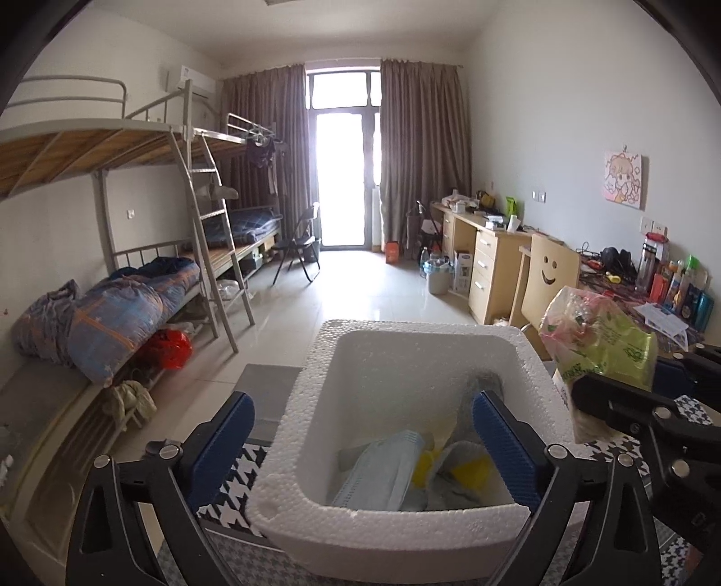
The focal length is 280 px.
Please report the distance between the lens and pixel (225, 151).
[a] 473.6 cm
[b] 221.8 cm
b

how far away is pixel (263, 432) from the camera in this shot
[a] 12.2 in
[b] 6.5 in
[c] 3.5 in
a

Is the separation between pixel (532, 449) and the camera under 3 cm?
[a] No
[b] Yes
a

